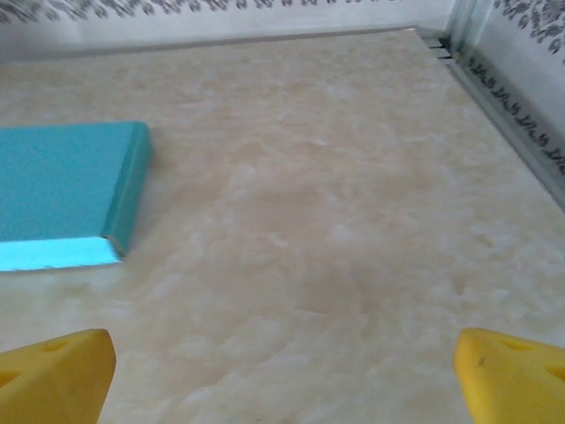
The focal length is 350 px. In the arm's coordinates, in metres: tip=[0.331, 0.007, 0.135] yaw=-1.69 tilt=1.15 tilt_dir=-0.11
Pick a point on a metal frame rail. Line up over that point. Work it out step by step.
Metal frame rail: pixel (500, 115)
Going straight down, the gripper lands: below the image
Error right in the image ≈ 0.252 m
Error up in the image ≈ 0.311 m
Image right, in the arm's axes = (cos(yaw), sin(yaw)) = (cos(-1.69), sin(-1.69)) = (-0.119, -0.993)
Image up, in the arm's axes = (-sin(yaw), cos(yaw)) = (0.993, -0.119)
Move = error right · image right + error up · image up = 0.252 · (-0.119, -0.993) + 0.311 · (0.993, -0.119) = (0.279, -0.287) m
New position = tip + move = (0.331, 0.007) + (0.279, -0.287) = (0.610, -0.280) m
Distance to move = √(0.279² + (-0.287)²) = 0.400 m
Lined up before moving (within 0.02 m)? 0.400 ≥ 0.02, so no
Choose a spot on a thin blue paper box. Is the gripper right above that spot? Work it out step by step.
Thin blue paper box: pixel (63, 190)
Going straight down, the gripper lands: below the image
Error right in the image ≈ -0.167 m
Error up in the image ≈ 0.150 m
Image right, in the arm's axes = (cos(yaw), sin(yaw)) = (cos(-1.69), sin(-1.69)) = (-0.119, -0.993)
Image up, in the arm's axes = (-sin(yaw), cos(yaw)) = (0.993, -0.119)
Move = error right · image right + error up · image up = -0.167 · (-0.119, -0.993) + 0.150 · (0.993, -0.119) = (0.169, 0.148) m
New position = tip + move = (0.331, 0.007) + (0.169, 0.148) = (0.500, 0.155) m
Distance to move = √(0.169² + 0.148²) = 0.225 m
Lined up (within 0.02 m)? 0.225 ≥ 0.02, so no
